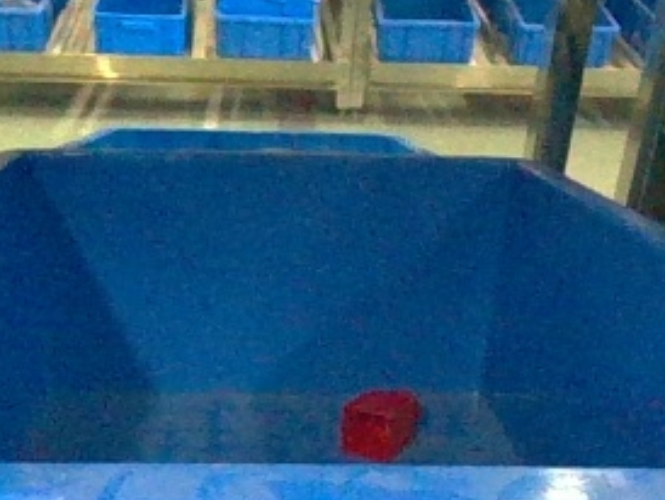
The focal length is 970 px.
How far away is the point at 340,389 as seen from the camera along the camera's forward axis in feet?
2.27

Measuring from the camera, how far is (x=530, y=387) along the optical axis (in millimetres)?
598

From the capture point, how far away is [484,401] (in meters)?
0.69

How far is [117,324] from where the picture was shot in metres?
0.67

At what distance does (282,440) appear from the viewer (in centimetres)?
61.5

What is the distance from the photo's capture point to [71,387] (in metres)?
0.66

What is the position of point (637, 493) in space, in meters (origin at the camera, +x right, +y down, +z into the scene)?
(0.064, 0.051, 0.203)

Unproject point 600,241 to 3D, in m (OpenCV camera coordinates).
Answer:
(0.137, -0.003, 0.515)

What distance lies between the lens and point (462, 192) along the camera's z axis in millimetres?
670

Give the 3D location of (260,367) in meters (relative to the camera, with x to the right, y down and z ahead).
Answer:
(-0.051, 0.084, 0.684)

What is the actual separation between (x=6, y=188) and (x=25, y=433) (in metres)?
0.15

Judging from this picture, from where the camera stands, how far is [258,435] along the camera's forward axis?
0.62 m

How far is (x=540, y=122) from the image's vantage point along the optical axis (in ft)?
3.50
